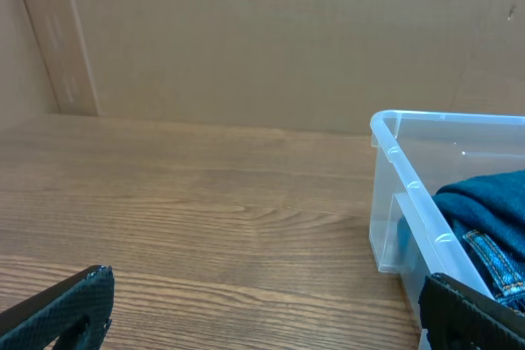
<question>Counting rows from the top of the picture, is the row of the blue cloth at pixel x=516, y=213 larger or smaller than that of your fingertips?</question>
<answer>smaller</answer>
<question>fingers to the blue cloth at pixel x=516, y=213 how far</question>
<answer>0.191m</answer>
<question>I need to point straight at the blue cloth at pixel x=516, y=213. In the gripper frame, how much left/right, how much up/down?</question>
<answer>0.156m to the right / 0.043m down</answer>
